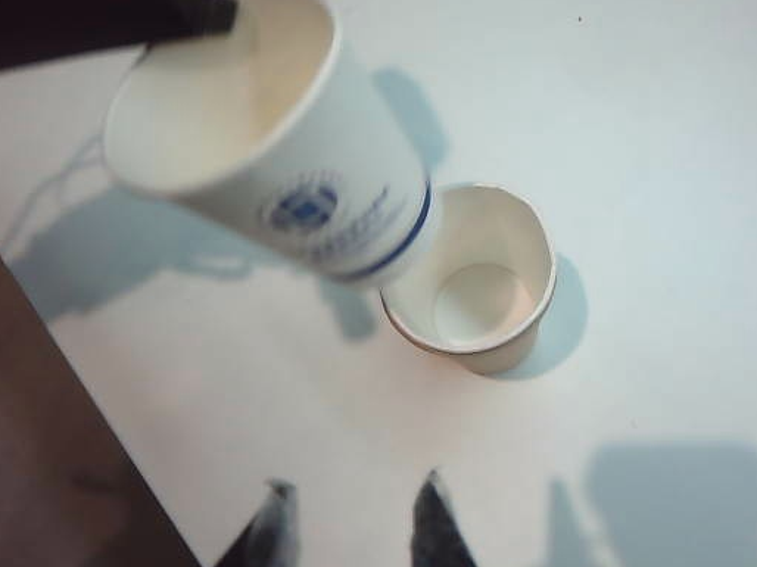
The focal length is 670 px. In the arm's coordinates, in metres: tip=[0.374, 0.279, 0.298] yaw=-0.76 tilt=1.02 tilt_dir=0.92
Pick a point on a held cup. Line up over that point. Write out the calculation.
Held cup: pixel (274, 148)
Where the gripper would land: (497, 539)
Error right in the image ≈ -0.033 m
Error up in the image ≈ 0.077 m
Image right, in the arm's axes = (cos(yaw), sin(yaw)) = (cos(-0.76), sin(-0.76)) = (0.725, -0.689)
Image up, in the arm's axes = (-sin(yaw), cos(yaw)) = (0.689, 0.725)
Move = error right × image right + error up × image up = -0.033 × (0.725, -0.689) + 0.077 × (0.689, 0.725) = (0.029, 0.079) m
Goal = tip + move = (0.374, 0.279) + (0.029, 0.079) = (0.403, 0.358) m
Distance to move = √(0.029² + 0.079²) = 0.084 m
Lined up before the move (within 0.02 m)? 0.084 ≥ 0.02, so no
